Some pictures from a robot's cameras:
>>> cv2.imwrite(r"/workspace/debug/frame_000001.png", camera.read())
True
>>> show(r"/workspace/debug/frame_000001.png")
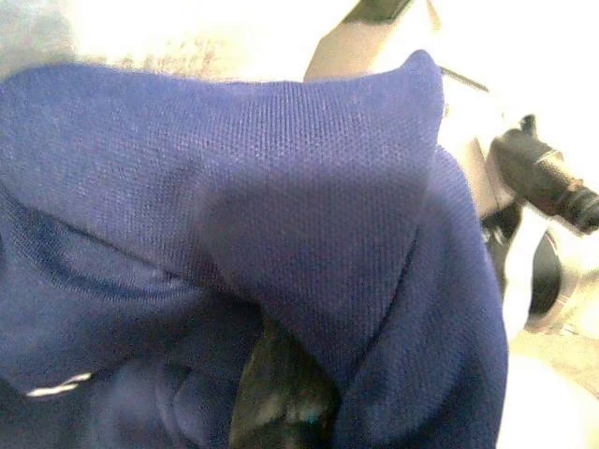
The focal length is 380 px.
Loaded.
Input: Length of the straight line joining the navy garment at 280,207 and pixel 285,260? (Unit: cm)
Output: 0.8 cm.
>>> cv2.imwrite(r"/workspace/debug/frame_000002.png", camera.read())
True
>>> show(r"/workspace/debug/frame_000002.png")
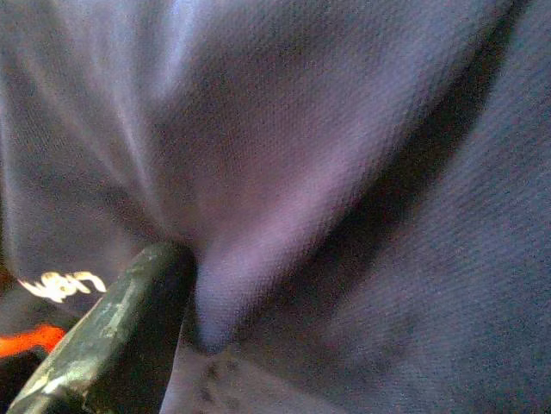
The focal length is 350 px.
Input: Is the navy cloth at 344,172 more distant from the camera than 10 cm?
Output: No.
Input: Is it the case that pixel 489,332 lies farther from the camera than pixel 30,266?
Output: No.
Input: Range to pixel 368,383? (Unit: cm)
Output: 8.2 cm.
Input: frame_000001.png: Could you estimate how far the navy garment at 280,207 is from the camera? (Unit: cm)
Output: 5.9 cm.
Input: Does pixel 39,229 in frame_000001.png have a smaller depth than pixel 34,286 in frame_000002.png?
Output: Yes.
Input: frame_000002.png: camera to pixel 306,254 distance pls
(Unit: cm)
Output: 6.2 cm.
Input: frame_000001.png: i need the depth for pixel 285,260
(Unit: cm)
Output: 6.0 cm.
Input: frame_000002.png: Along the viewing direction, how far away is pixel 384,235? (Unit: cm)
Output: 6.2 cm.
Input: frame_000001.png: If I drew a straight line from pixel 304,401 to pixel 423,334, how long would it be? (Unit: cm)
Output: 2.2 cm.
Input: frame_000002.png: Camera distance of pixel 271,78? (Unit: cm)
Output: 5.5 cm.
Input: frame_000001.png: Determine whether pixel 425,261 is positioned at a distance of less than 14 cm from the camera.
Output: Yes.
